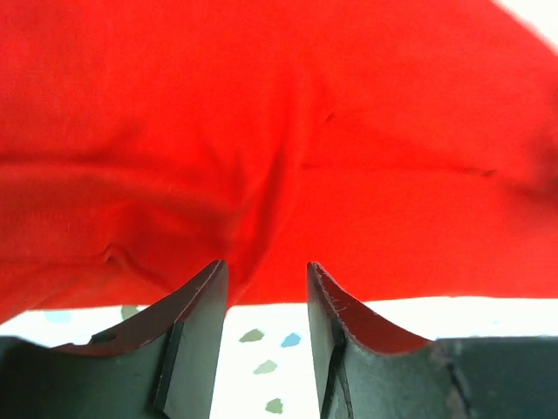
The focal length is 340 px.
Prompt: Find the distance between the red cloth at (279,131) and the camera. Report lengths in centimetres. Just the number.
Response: 20.4

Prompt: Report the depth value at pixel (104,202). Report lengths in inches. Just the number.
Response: 6.9

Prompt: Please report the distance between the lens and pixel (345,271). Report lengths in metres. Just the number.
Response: 0.252

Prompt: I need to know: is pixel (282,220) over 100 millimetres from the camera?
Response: yep

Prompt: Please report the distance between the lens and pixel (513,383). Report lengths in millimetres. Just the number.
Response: 31

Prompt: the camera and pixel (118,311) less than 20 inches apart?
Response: yep

